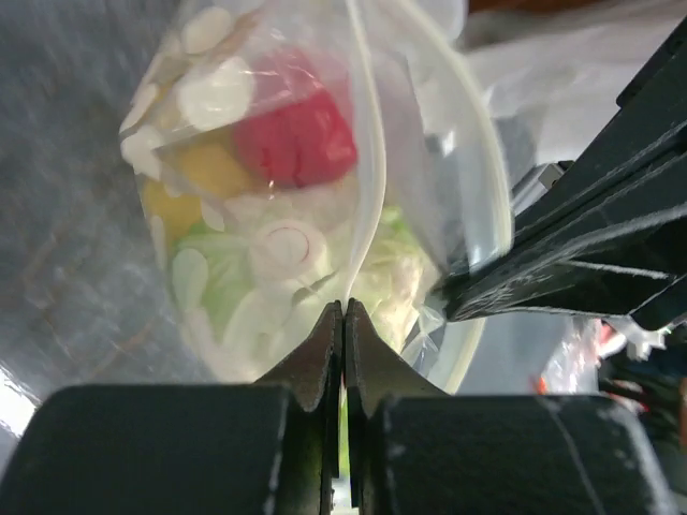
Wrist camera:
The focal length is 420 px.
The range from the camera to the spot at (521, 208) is seven hundred ninety-four millimetres.
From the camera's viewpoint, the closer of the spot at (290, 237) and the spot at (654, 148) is the spot at (654, 148).
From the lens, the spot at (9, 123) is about two hundred seventy-four millimetres away.
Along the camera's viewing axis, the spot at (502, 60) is four hundred eighty-eight millimetres out.
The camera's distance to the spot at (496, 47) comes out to four hundred ninety-nine millimetres.
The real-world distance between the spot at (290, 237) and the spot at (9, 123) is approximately two hundred forty-four millimetres.
